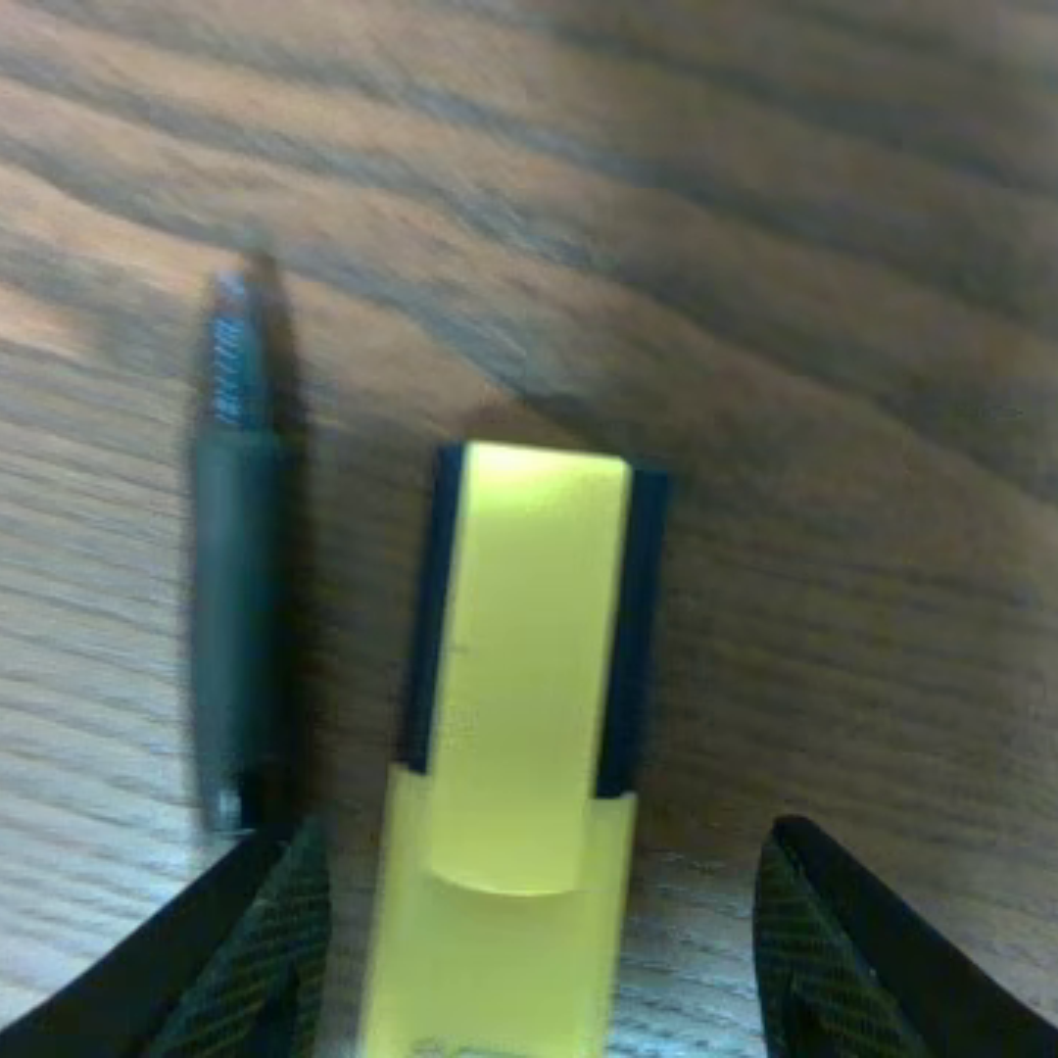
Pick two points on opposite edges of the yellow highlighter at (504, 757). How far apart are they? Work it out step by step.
Physical span: about 2.2 cm
Opposite edges: (402, 746), (633, 772)
Span in pixels = sqrt((633 - 402)^2 + (772 - 746)^2) = 232 px
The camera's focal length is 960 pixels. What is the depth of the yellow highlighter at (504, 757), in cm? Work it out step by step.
Distance = focal length * physical span / span in pixels = 960 * 2.2 / 232 = 9.1 cm
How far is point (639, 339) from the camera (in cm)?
10.6
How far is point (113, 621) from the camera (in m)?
0.109
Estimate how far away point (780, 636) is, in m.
0.105
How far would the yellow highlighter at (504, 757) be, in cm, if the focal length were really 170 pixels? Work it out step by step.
Distance = focal length * physical span / span in pixels = 170 * 2.2 / 232 = 1.6 cm
